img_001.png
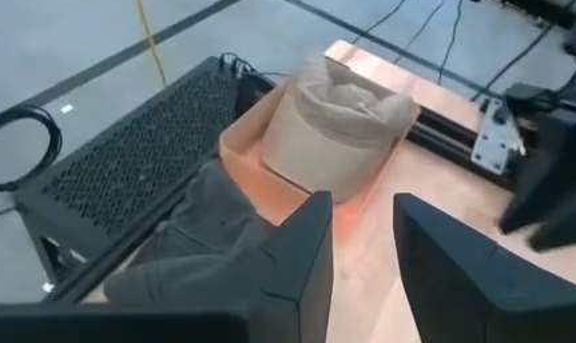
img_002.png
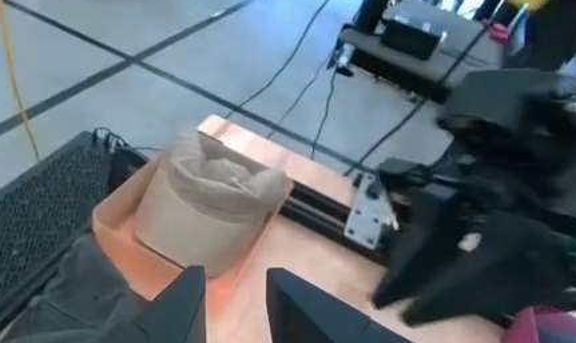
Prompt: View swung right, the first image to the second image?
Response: yes

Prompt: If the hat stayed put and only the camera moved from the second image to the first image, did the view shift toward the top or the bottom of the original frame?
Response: the bottom

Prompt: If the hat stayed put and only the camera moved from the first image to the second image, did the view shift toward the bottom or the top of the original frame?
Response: the top

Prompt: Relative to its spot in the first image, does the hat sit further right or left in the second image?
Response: left

